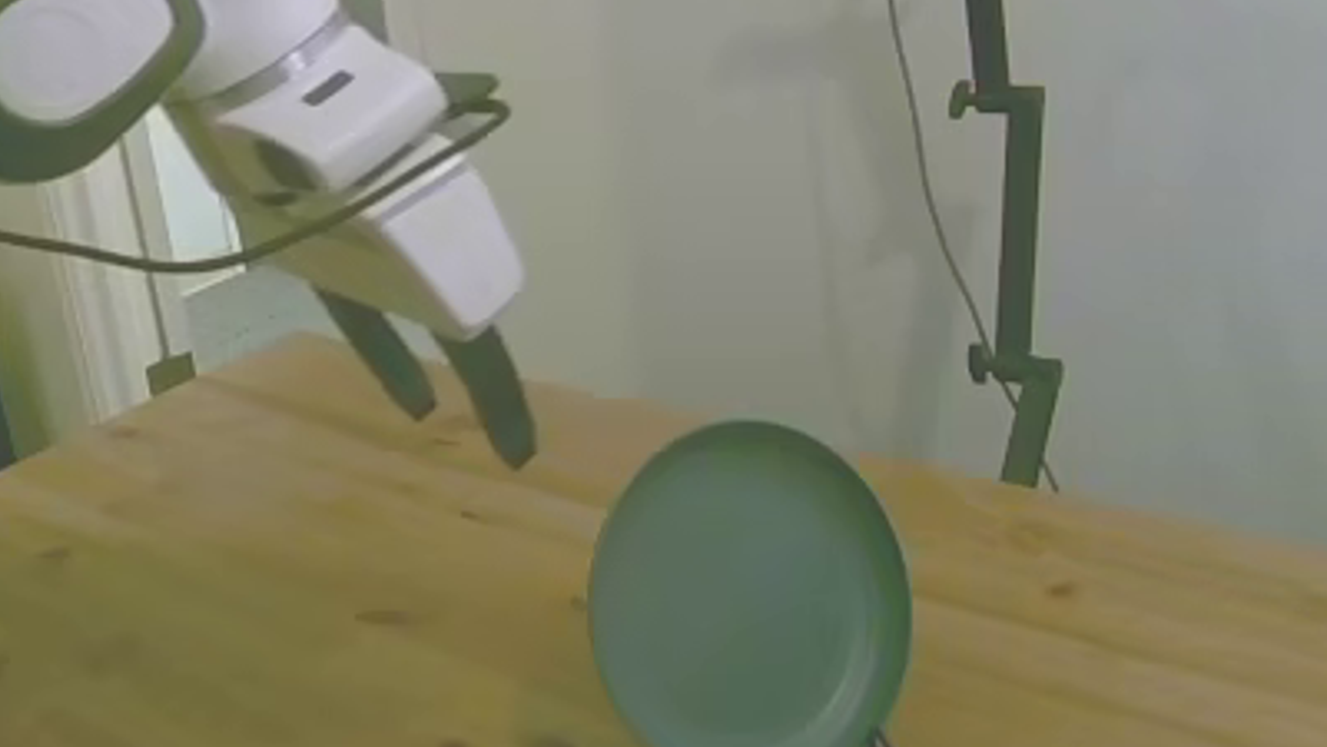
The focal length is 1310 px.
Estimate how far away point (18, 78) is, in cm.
44.8
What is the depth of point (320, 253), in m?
0.598
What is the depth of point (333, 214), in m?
0.561
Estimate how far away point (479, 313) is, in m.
0.521
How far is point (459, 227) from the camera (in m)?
0.512
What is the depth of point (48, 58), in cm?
45.2
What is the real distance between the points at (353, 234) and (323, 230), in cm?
2.6
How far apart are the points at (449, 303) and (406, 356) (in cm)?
16.4
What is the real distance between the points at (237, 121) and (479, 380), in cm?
15.7
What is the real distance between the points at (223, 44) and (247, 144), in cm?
4.1
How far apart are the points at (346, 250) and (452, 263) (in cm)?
7.5
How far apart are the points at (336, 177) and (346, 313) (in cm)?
16.9
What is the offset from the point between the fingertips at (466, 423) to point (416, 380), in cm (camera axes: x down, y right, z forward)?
-1.7, -2.6, 2.8
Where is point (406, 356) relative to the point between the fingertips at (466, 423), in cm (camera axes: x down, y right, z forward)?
-3.0, -3.1, 2.3
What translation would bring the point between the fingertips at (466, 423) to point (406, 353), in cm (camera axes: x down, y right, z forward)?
-3.1, -3.1, 2.3
